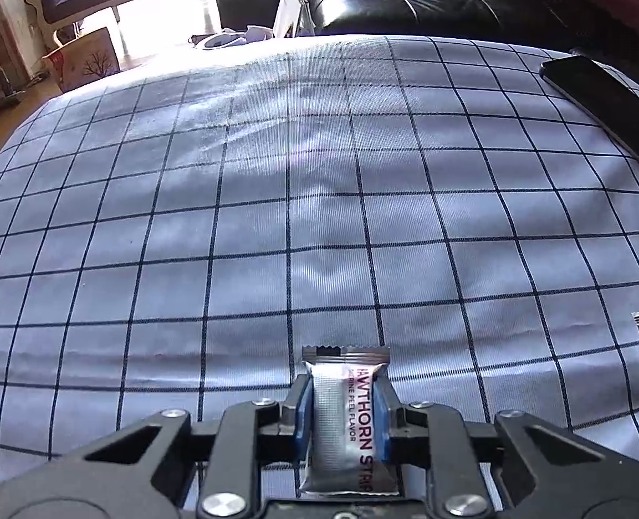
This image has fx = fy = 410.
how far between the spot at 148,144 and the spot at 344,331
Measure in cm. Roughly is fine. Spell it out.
twenty centimetres
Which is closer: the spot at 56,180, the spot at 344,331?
the spot at 344,331
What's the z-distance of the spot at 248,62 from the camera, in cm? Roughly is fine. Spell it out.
thirty-one centimetres
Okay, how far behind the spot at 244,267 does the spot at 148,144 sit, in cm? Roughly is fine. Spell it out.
six centimetres
